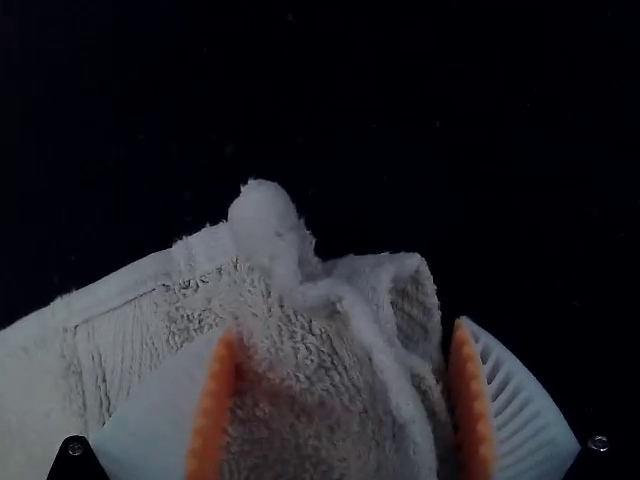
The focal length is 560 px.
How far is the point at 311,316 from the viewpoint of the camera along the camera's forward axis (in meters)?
0.124

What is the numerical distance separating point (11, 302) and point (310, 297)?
0.123m

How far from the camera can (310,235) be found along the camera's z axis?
131 millimetres

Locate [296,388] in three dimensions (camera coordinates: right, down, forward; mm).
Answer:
(-7, 31, 122)

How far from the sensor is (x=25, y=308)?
0.167 m

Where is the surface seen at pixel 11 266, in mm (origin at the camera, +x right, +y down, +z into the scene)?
(-118, 6, 174)

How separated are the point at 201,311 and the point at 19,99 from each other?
0.141 m

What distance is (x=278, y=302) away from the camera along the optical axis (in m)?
0.128

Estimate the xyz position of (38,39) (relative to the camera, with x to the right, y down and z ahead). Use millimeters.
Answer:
(-130, -95, 198)

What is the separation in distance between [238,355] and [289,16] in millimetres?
95

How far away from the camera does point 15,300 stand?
17.0 cm

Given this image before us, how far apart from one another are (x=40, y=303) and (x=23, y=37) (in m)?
0.134

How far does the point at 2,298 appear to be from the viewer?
174 millimetres

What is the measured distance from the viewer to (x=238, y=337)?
129 millimetres

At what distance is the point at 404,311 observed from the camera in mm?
120

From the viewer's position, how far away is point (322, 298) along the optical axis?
0.122m
